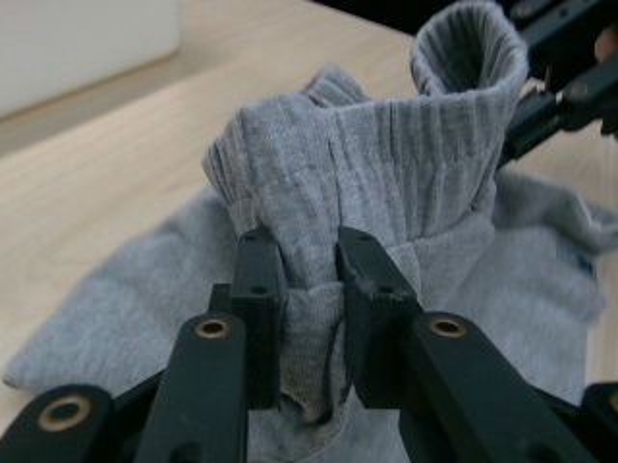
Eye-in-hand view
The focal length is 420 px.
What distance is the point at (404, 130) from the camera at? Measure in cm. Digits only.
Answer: 12.5
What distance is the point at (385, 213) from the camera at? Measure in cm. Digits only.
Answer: 13.1
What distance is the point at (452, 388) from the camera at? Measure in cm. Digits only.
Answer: 5.6
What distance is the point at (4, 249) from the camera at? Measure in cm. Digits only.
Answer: 18.3
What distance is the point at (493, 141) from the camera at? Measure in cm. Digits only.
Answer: 13.1
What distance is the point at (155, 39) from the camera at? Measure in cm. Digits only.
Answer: 31.6
